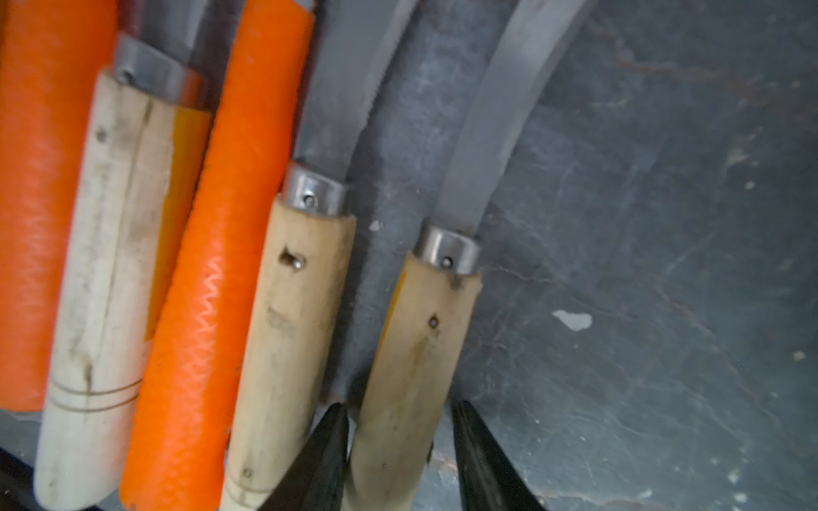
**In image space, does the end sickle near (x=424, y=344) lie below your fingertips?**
no

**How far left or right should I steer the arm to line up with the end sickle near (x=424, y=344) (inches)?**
0.2 inches to the right

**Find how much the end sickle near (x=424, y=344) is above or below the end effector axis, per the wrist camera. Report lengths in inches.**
1.6 inches up

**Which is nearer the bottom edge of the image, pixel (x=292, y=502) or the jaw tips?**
pixel (x=292, y=502)

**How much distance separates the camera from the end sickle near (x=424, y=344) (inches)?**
2.7 inches

